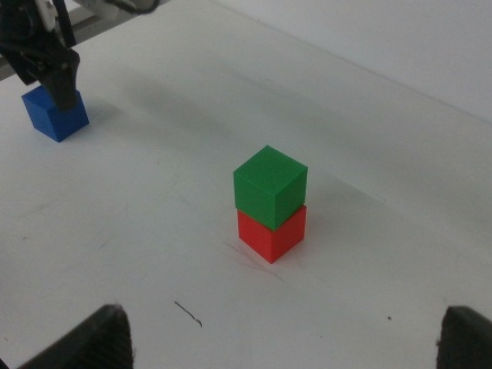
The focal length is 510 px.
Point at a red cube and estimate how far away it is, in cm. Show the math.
Location: (268, 242)
Edge pixels: (241, 237), (304, 233)
Size in the image = sqrt((304 - 241)**2 + (237 - 233)**2) = 63 px
Actual size ~ 6.6 cm
Depth = focal length * actual size / size in the image = 510 * 6.6 / 63 = 53.4 cm
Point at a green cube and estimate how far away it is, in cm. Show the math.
Location: (271, 176)
Edge pixels: (237, 168), (301, 205)
Size in the image = sqrt((301 - 237)**2 + (205 - 168)**2) = 74 px
Actual size ~ 7.3 cm
Depth = focal length * actual size / size in the image = 510 * 7.3 / 74 = 50.3 cm
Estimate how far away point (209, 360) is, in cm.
45.5
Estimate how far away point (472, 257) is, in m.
0.54
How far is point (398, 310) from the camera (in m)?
0.49
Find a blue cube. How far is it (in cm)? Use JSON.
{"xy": [54, 122], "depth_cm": 62.8}
